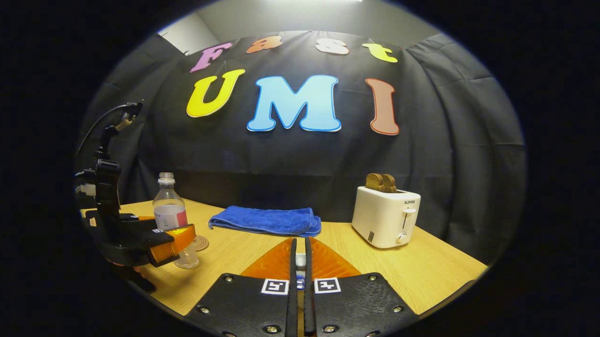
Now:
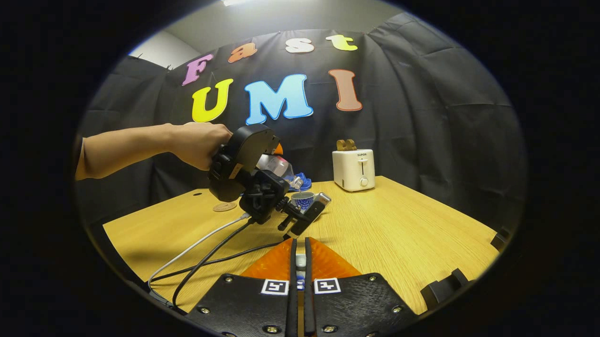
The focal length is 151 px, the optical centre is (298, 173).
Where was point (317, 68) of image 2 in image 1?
[351, 74]
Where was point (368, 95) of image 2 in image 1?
[406, 118]
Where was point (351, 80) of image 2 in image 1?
[390, 96]
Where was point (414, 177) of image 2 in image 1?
[442, 225]
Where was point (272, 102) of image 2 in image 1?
[288, 105]
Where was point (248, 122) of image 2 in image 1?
[250, 126]
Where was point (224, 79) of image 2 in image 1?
[235, 69]
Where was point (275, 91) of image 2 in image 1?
[295, 91]
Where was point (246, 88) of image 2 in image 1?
[258, 82]
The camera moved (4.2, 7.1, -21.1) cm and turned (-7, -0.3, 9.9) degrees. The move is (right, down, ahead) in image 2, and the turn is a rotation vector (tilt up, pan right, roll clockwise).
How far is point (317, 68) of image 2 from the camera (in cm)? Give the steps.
Same point in image 1: (351, 74)
Lens distortion: too large to triangulate
Estimated depth ≈ 65.6 cm
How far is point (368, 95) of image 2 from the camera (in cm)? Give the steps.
Same point in image 1: (406, 118)
Lens distortion: too large to triangulate
Estimated depth ≈ 67.3 cm
